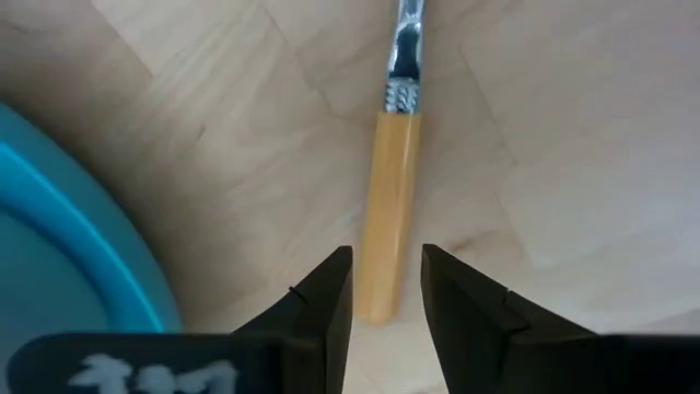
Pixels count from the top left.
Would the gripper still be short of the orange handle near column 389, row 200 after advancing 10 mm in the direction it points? Yes.
